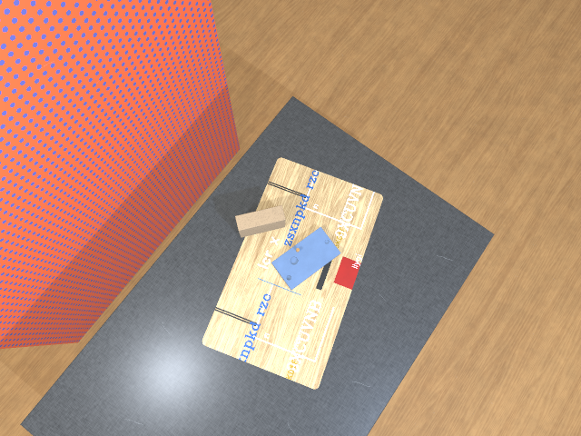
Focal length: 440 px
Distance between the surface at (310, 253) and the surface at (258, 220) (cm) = 14.4
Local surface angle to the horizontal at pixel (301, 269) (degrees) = 1
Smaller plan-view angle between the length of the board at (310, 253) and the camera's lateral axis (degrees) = 36
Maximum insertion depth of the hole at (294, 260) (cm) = 0.6
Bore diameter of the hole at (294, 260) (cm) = 1.8
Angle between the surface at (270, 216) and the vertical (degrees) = 90
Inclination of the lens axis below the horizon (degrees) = 76
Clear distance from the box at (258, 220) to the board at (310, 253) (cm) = 4.9
